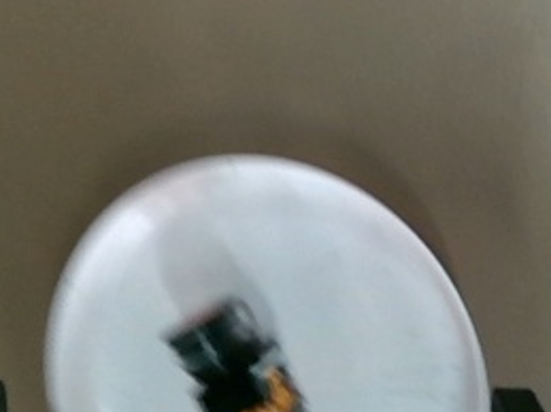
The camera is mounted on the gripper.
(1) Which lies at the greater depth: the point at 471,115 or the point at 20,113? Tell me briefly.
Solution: The point at 20,113.
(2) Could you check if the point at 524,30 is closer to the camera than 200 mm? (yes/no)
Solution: No
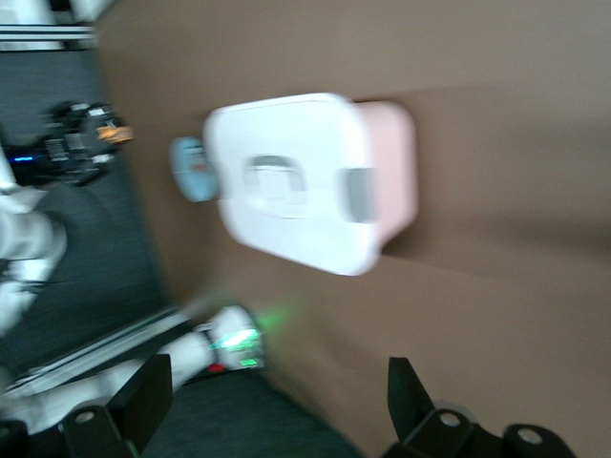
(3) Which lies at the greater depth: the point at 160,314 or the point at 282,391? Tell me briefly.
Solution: The point at 160,314.
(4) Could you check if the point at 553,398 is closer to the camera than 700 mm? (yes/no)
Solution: Yes
